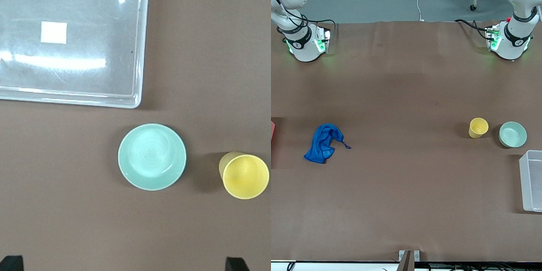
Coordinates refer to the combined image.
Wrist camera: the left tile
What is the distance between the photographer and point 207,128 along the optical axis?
24.85 inches

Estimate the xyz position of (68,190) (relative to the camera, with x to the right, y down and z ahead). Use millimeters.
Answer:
(-128, 105, 653)

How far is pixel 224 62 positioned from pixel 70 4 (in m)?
0.289

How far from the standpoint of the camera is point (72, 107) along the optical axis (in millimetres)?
633

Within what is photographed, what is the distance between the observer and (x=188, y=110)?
62.8cm

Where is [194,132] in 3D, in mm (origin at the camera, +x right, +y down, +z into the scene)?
(110, -6, 633)

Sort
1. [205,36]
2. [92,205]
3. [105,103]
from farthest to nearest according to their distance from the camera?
[92,205] > [205,36] > [105,103]

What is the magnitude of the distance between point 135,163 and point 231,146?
182 mm

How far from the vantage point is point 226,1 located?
1.968ft

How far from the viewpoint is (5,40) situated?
0.620 metres

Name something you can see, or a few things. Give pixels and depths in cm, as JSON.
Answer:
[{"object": "bowl", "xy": [152, 157], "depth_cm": 63.8}, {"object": "cup", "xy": [245, 176], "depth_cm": 59.2}]

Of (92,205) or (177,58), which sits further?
(92,205)

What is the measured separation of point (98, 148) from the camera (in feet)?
2.106

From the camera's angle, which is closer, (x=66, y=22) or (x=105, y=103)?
(x=105, y=103)

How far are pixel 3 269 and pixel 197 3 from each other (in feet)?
1.870

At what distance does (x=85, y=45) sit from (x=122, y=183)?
0.261 metres

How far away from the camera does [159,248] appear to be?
0.664 meters

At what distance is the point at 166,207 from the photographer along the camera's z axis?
65.3cm
